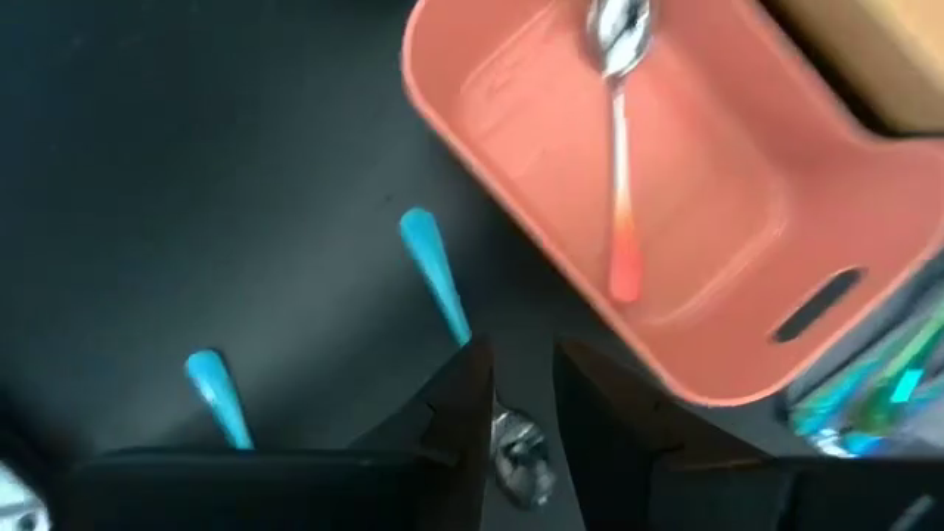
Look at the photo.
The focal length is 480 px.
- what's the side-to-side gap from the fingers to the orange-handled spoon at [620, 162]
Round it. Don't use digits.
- right by three inches
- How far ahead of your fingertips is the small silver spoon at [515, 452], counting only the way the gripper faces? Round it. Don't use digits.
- five inches
